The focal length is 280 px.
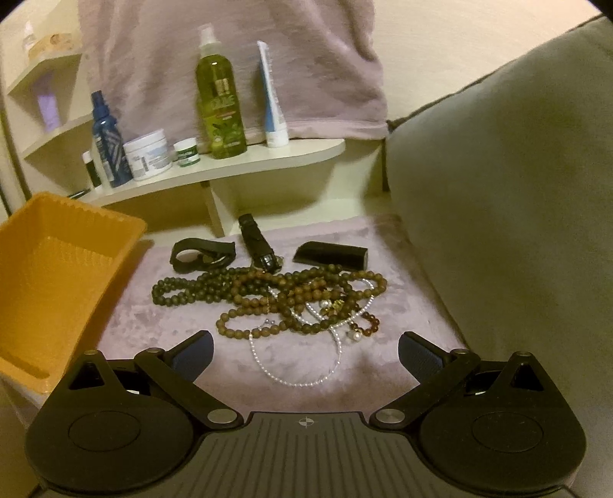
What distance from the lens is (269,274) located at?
27.1 centimetres

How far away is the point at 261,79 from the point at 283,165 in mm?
136

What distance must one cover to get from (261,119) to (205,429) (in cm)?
38.1

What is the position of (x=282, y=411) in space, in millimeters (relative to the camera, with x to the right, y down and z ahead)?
(-17, 101, 176)

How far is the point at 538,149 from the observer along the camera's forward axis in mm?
119

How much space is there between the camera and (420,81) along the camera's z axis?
1.131ft

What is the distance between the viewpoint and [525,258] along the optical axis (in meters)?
0.14

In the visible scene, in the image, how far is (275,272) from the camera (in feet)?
0.97

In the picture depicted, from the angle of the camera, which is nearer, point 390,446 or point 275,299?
point 390,446

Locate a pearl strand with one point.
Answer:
(300, 385)

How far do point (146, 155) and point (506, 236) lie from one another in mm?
404

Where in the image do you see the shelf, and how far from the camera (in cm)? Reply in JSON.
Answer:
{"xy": [245, 169], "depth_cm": 31.2}

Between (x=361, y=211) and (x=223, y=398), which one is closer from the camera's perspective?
(x=223, y=398)

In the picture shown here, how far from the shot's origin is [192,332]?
0.24 m

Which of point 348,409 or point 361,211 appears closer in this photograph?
point 348,409

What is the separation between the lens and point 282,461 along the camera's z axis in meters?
0.04

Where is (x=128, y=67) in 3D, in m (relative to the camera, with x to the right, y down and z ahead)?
(-0.263, -0.288, 0.284)

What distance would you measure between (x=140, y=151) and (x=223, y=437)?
386 millimetres

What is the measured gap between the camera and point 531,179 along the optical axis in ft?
0.41
